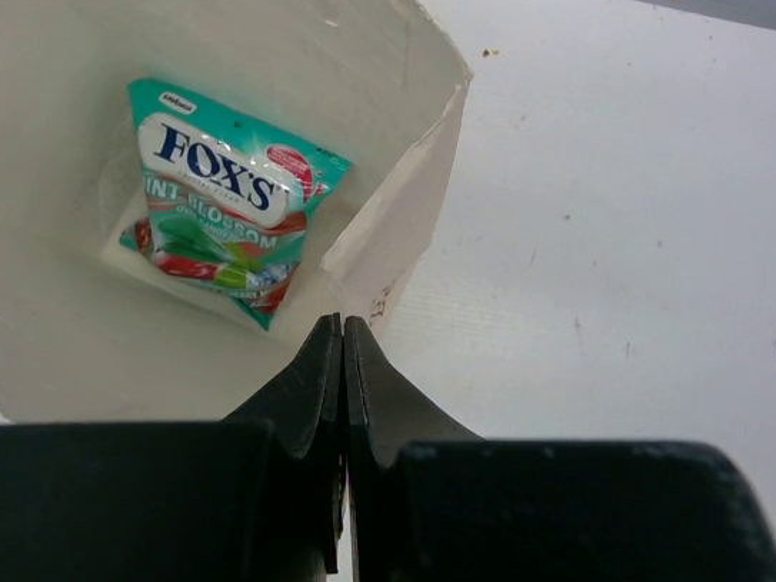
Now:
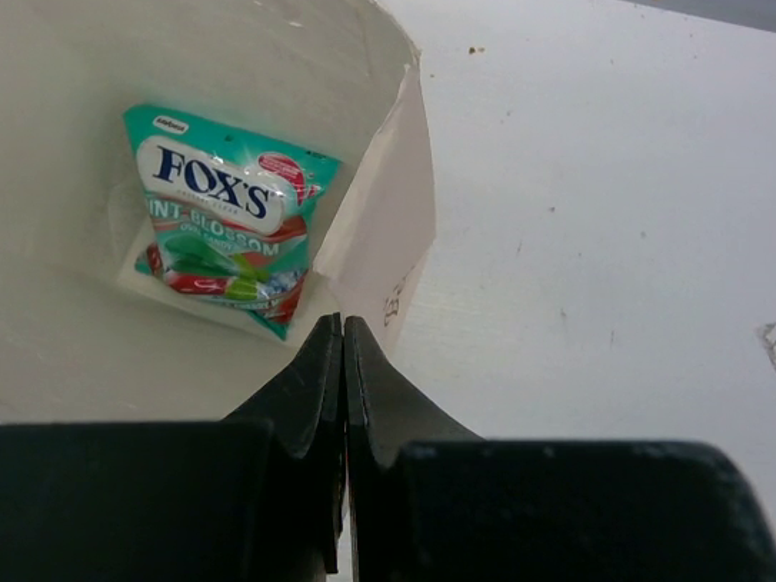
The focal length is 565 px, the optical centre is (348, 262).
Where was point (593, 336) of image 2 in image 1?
[608, 347]
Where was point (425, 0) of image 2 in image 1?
[438, 1]
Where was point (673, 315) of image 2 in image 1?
[690, 326]
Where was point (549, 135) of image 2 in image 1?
[565, 140]
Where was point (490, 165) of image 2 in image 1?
[504, 171]
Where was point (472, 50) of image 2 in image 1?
[486, 53]
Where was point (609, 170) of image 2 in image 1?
[626, 177]
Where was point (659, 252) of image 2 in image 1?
[676, 261]
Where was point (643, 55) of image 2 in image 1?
[662, 58]
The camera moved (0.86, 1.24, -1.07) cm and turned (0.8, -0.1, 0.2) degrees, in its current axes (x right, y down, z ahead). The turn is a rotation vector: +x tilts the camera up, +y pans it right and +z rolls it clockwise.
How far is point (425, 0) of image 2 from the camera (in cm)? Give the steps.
Same point in image 1: (438, 1)
Lens distortion: small
Without the rotation = (438, 1) rotated by (-0.8, 0.1, -0.2) degrees = (438, 10)
Shift in x = 438 - 425 = 13 px
Pixels from centre = 438 - 348 = 90 px
Depth = (focal length · move right - pixels from centre · move ahead) / shift = (565 · 0.86 - 90 · (-1.07)) / 13 = (485.9 - (-96.3)) / 13 = 582.2 / 13 = 44.8 cm
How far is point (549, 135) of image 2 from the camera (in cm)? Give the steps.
Same point in image 1: (565, 140)
Lens distortion: small
Without the rotation = (565, 140) rotated by (-0.8, 0.1, -0.2) degrees = (565, 147)
Shift in x = 565 - 549 = 16 px
Pixels from centre = 565 - 348 = 217 px
Depth = (focal length · move right - pixels from centre · move ahead) / shift = (565 · 0.86 - 217 · (-1.07)) / 16 = (485.9 - (-232.19)) / 16 = 718.09 / 16 = 44.9 cm
